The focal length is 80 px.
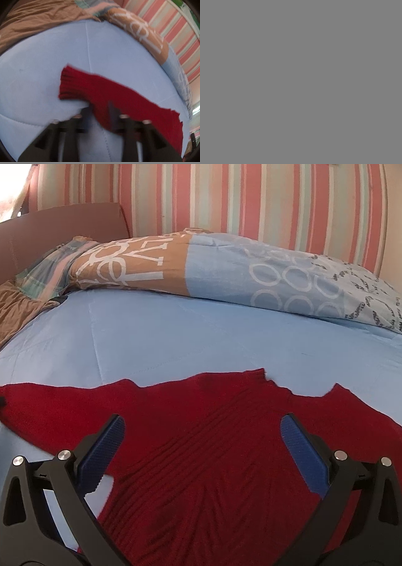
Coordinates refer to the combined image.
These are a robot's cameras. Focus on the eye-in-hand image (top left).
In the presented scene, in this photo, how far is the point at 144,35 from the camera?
1.298 ft

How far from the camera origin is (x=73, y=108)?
10.9 cm

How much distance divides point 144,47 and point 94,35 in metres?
0.407

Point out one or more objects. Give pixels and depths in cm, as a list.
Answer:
- red sleeve [87, 86]: 12.9 cm

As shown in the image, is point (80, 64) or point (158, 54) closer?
point (80, 64)

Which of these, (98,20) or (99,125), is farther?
(98,20)

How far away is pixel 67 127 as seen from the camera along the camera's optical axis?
0.061m

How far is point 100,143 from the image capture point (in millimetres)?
94

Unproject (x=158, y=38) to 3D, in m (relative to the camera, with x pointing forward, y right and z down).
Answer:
(0.373, 0.433, -0.318)

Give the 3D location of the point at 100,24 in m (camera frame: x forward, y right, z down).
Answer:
(0.370, 0.004, -0.351)

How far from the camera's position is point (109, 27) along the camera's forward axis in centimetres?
38.7

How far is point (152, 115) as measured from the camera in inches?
5.77

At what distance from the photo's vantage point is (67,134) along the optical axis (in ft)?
0.167

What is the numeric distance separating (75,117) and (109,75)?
127 mm

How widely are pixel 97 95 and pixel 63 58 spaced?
0.107 meters

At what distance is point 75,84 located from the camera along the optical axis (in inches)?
4.81

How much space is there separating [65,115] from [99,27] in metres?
0.396

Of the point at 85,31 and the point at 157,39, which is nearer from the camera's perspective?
the point at 85,31
